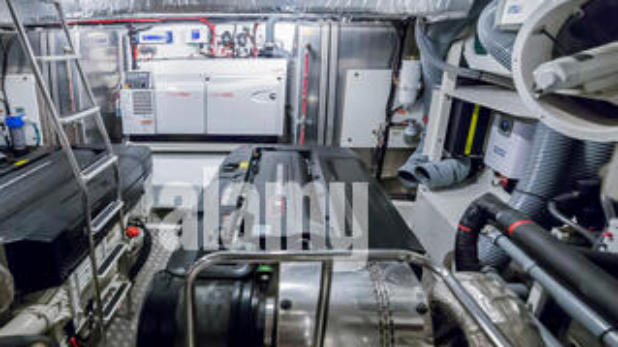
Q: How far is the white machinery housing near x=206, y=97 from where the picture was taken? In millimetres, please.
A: I'd estimate 3608mm.
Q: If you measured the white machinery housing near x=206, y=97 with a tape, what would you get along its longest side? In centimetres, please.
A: That's around 124.1cm.
